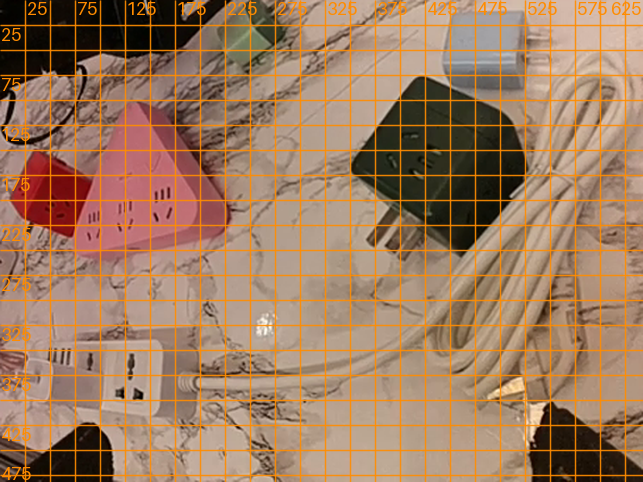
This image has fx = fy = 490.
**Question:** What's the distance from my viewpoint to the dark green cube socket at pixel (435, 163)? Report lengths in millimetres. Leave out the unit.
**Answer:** 195

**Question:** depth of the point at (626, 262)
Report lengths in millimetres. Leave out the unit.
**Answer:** 192

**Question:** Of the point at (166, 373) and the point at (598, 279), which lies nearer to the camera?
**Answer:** point at (598, 279)

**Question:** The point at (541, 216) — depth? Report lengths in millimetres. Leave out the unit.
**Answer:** 186

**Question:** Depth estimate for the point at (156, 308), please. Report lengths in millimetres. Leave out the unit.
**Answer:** 340

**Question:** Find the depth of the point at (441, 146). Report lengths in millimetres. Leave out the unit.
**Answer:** 195

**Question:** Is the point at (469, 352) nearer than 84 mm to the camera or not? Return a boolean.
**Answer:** False

